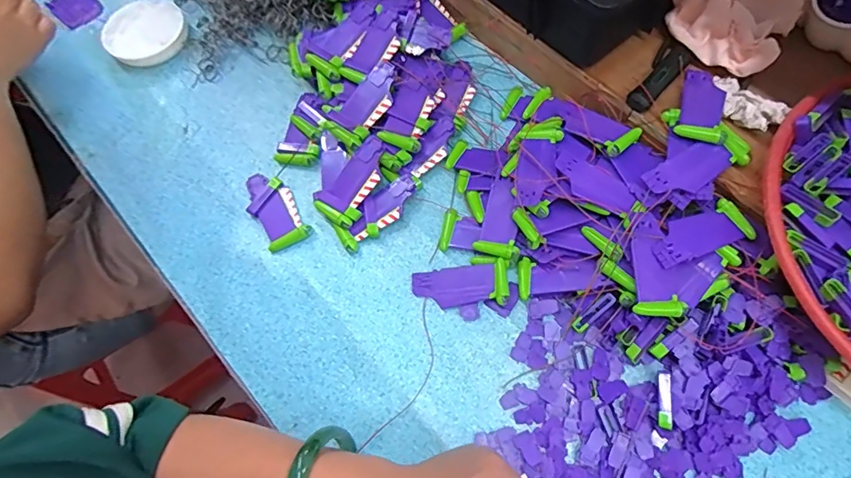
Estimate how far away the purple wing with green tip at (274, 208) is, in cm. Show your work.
Endpoints: (255, 174), (292, 245)
Actual size ≈ 8.1 cm
Apparent size = sqrt((292 - 255)^2 + (245 - 174)^2) = 80 px
Focal length ≈ 470 px
Depth = focal length * actual size / apparent size = 470 * 8.1 / 80 = 47.6 cm
